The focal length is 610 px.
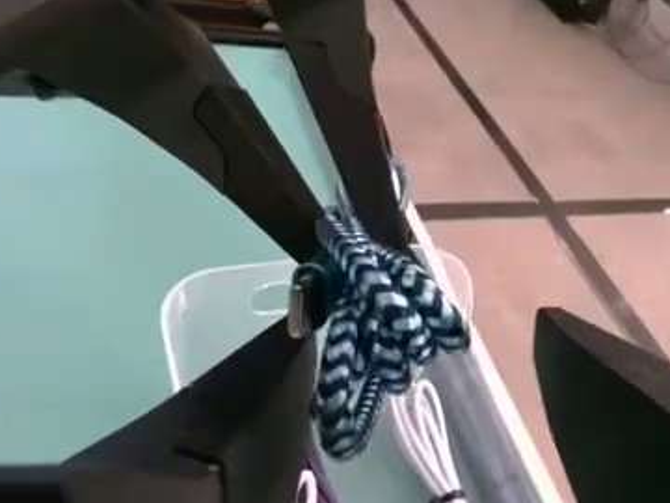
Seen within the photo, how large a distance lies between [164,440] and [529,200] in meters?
1.95

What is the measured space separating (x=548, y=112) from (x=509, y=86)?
0.20m

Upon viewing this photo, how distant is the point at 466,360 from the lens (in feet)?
0.97

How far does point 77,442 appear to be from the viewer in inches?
10.70

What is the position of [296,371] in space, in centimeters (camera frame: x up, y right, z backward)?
(-1.7, -0.5, -8.9)

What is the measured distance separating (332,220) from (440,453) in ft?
0.67

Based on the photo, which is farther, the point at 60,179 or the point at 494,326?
the point at 494,326

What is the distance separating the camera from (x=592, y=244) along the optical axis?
1802 mm

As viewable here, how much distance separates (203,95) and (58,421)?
8.61 inches

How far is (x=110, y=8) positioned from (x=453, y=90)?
7.663 feet

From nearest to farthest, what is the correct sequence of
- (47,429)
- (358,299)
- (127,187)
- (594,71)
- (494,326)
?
(358,299) < (47,429) < (127,187) < (494,326) < (594,71)

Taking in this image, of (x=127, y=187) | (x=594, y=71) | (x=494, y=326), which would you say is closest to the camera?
(x=127, y=187)

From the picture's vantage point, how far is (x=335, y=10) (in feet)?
0.34

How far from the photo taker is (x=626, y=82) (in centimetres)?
269.4

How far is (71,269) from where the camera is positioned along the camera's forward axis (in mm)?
336

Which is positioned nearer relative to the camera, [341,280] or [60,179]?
[341,280]

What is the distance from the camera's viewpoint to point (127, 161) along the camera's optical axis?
403 mm

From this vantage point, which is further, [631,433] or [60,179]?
[60,179]

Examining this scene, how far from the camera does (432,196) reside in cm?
181.8

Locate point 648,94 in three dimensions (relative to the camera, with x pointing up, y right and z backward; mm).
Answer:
(724, 1444, -2658)

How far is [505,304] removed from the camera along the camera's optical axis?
5.124ft

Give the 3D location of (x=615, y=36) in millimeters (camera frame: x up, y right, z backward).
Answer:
(1137, 1482, -3060)

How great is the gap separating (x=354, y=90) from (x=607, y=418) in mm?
69
